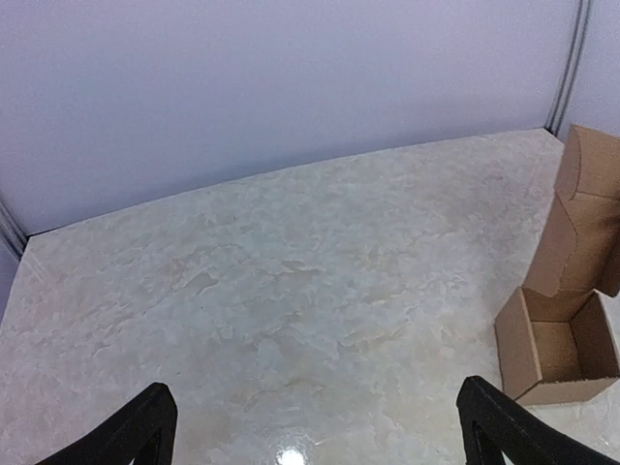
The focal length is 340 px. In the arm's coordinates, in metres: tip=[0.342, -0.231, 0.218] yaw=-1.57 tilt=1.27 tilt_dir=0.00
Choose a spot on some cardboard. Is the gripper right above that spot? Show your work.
Cardboard: pixel (556, 348)
Where the gripper would land: below the image
Gap right in the image ≈ 0.268 m
Gap up in the image ≈ 0.092 m
Image right, in the arm's axes = (cos(yaw), sin(yaw)) = (cos(-1.57), sin(-1.57)) = (0.001, -1.000)
Image up, in the arm's axes = (-sin(yaw), cos(yaw)) = (1.000, 0.001)
Move = gap right · image right + gap up · image up = 0.268 · (0.001, -1.000) + 0.092 · (1.000, 0.001) = (0.092, -0.268) m
Goal = tip + move = (0.342, -0.231) + (0.092, -0.268) = (0.434, -0.499) m
Length of the move = √(0.092² + (-0.268)²) = 0.283 m
Lined up (within 0.02 m)? 0.283 ≥ 0.02, so no
